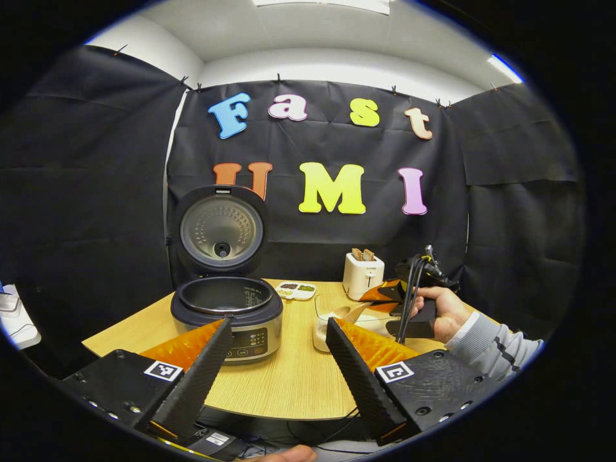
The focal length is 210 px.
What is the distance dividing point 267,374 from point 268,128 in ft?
3.70

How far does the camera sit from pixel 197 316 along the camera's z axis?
0.28m

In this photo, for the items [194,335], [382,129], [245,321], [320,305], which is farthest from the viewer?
[382,129]

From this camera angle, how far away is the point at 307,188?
964mm

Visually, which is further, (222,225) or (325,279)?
(325,279)

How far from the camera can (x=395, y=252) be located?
38.95 inches

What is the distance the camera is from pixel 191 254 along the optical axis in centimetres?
41.7

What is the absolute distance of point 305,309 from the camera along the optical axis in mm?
601

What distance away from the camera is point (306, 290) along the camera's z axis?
2.447ft

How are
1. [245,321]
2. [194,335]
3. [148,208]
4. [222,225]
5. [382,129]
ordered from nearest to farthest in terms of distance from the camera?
1. [194,335]
2. [245,321]
3. [222,225]
4. [148,208]
5. [382,129]

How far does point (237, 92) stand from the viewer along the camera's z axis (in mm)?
895

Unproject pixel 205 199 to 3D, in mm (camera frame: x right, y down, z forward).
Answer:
(-213, -75, 385)

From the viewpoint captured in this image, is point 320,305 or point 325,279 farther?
point 325,279

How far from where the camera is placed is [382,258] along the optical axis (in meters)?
0.99

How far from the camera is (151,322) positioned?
365 mm

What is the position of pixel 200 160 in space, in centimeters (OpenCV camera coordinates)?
(-55.0, -42.0, 90.3)

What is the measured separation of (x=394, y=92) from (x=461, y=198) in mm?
863

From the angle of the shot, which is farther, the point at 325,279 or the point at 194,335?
the point at 325,279

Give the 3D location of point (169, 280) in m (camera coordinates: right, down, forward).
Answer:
(-0.746, 0.308, 0.904)

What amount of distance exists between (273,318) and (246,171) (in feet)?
2.73

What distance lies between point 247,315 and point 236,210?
0.25 metres

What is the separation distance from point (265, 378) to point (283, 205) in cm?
81.4

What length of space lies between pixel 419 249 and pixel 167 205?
4.479 feet
